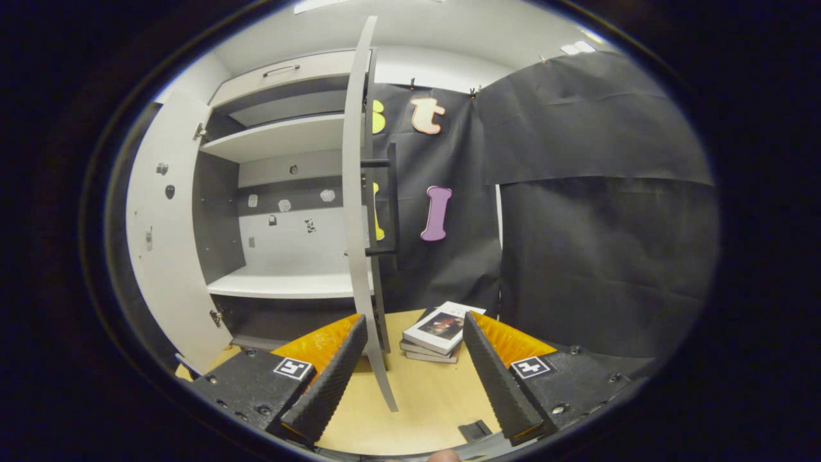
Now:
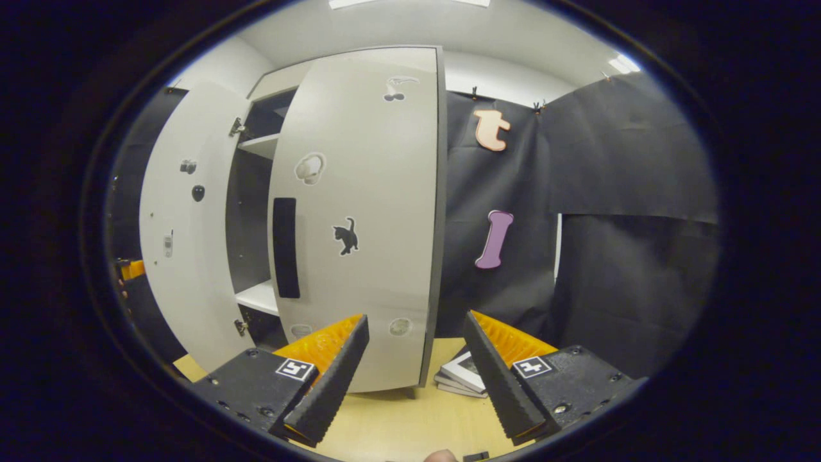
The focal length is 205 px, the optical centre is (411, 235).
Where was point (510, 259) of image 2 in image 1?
[454, 230]
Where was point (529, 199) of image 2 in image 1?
[466, 174]
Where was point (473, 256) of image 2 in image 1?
[418, 230]
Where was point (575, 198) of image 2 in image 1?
[508, 169]
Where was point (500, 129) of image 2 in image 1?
[435, 115]
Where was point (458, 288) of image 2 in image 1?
[408, 262]
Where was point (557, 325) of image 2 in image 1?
[511, 288]
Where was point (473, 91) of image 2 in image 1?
[411, 82]
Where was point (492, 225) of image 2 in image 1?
[432, 200]
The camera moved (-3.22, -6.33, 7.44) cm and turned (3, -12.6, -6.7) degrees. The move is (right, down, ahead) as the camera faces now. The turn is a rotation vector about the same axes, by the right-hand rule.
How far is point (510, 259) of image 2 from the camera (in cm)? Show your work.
Match in image 1: (454, 230)
Lens distortion: too large to triangulate
Depth ≈ 87.9 cm
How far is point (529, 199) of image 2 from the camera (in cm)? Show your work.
Match in image 1: (466, 174)
Lens distortion: too large to triangulate
Depth ≈ 85.8 cm
